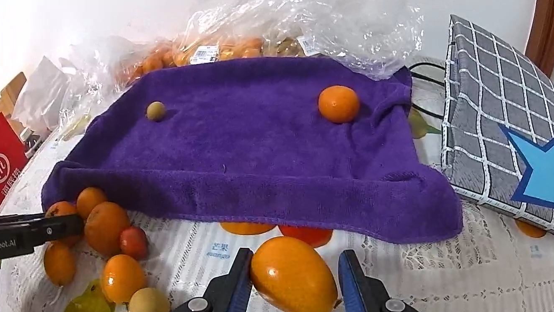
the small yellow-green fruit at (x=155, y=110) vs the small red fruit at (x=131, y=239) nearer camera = The small red fruit
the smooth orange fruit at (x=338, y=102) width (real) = 3.9 centimeters
